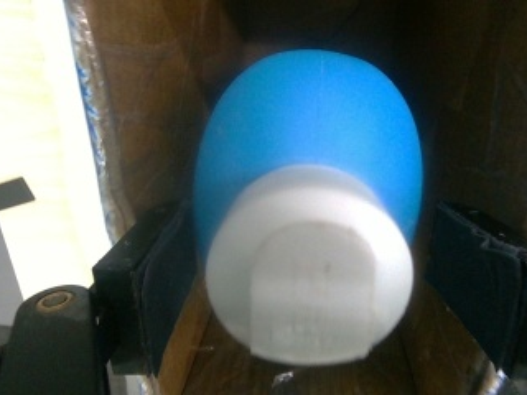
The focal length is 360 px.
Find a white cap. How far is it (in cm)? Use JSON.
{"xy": [310, 267], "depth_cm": 4.7}
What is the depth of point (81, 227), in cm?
28.4
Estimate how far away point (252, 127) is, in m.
0.074
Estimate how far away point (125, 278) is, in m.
0.063
